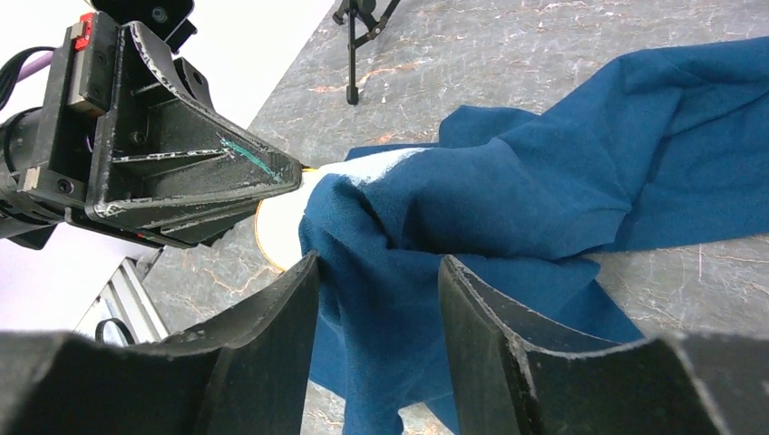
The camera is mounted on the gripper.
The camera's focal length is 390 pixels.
<question>depth from camera for the garment near column 631, row 171
(Unit: inches)</question>
<answer>10.2</answer>
<question>Does the end effector need a leftward or rightward shift to align with the garment near column 631, row 171?</question>
<answer>right</answer>
